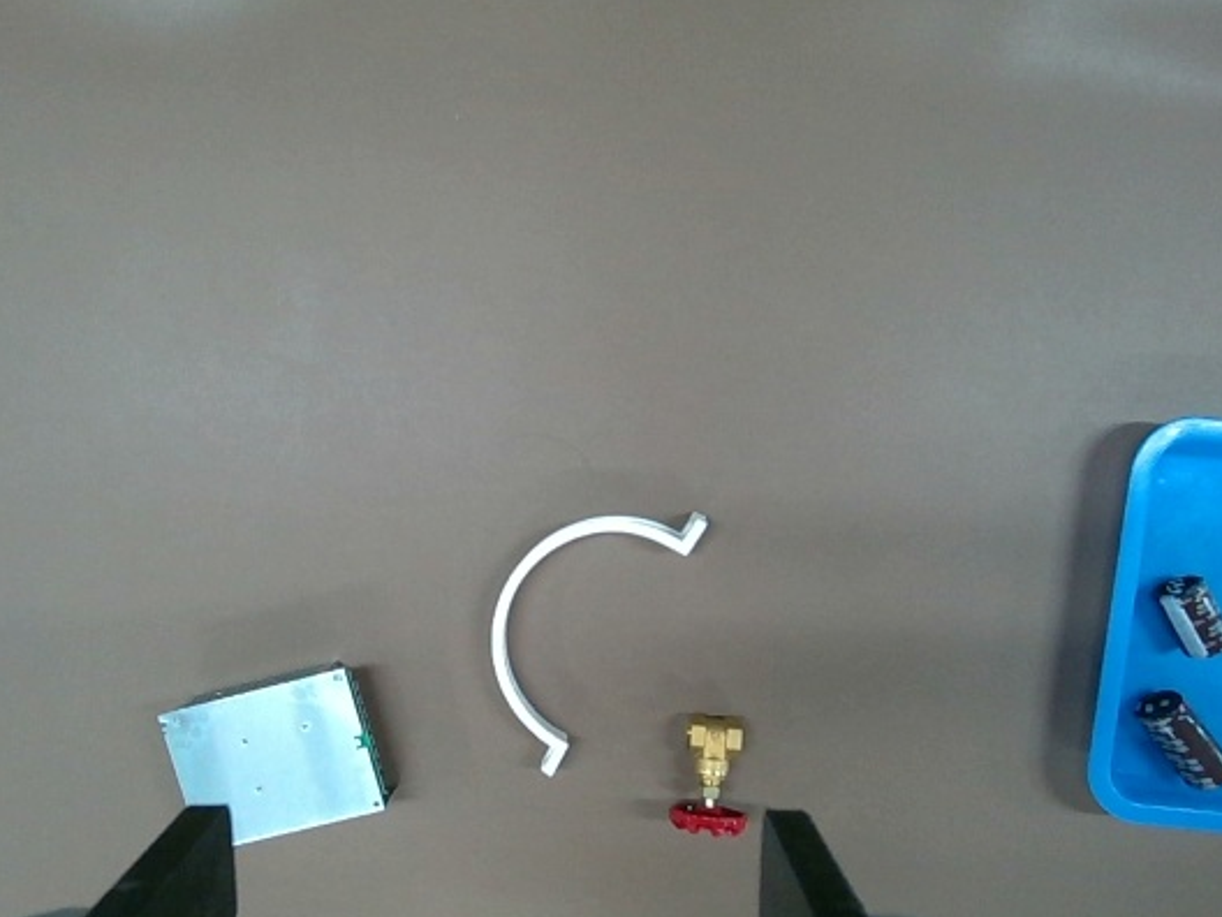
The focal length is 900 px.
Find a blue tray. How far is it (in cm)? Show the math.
Location: (1206, 487)
Edge pixels: (1187, 420), (1187, 825)
Apparent size = 825 - 420 = 405 px
Actual size: about 26.1 cm
Depth = focal length * actual size / apparent size = 900 * 26.1 / 405 = 58.0 cm
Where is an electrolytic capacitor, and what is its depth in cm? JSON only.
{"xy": [1165, 716], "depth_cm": 57.2}
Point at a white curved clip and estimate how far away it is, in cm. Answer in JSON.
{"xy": [681, 543], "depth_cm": 57.6}
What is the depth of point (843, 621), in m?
0.603
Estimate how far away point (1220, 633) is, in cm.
56.5
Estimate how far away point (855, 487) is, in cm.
59.5
